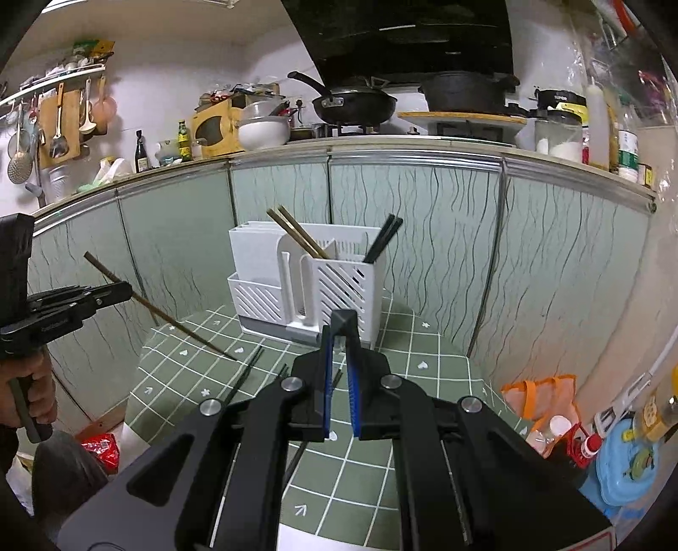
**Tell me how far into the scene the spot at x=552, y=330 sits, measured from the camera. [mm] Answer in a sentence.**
The distance between the lens and the spot at x=552, y=330 is 484 mm.

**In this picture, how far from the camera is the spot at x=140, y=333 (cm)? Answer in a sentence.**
The range from the camera to the spot at x=140, y=333 is 68.6 cm.

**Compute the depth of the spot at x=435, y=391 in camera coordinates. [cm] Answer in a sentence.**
The depth of the spot at x=435, y=391 is 31.4 cm.

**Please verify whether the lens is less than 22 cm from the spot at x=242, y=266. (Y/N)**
N

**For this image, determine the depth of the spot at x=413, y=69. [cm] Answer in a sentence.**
The spot at x=413, y=69 lies at roughly 83.6 cm from the camera.

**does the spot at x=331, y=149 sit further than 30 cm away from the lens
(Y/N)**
Y

